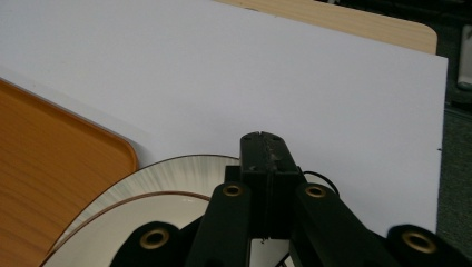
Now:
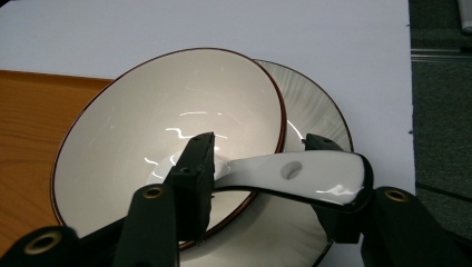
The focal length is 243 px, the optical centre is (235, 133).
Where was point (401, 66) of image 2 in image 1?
[426, 206]
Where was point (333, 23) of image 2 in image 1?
[361, 118]
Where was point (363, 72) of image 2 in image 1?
[384, 203]
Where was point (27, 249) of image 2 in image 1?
on the gripper
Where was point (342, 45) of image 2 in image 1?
[366, 153]
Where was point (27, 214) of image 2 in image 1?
out of view
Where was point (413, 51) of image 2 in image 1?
hidden
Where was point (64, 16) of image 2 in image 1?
out of view
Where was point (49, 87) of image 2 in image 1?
[15, 101]
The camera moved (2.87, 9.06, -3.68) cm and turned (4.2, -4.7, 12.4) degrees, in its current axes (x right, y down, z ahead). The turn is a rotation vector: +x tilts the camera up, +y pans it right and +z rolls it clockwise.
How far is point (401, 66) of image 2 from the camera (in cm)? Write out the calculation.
Match in image 1: (426, 206)
Lens distortion: small
Without the rotation = (426, 206) rotated by (-4.2, 4.7, -12.4) degrees = (480, 182)
Disparity in y = 182 - 66 = 116 px
Pixels from centre = 182 - 133 = 49 px
Depth = (focal length · move down - pixels from centre · move ahead) / disparity = (243 · 9.06 - 49 · (-3.68)) / 116 = (2201.58 - (-180.32)) / 116 = 2381.9 / 116 = 20.5 cm
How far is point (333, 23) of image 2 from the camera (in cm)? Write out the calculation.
Match in image 1: (361, 118)
Lens distortion: small
Without the rotation = (361, 118) rotated by (-4.2, 4.7, -12.4) degrees = (382, 105)
Disparity in y = 105 - 23 = 82 px
Pixels from centre = 105 - 133 = -28 px
Depth = (focal length · move down - pixels from centre · move ahead) / disparity = (243 · 9.06 - (-28) · (-3.68)) / 82 = (2201.58 - 103.04) / 82 = 2098.54 / 82 = 25.6 cm
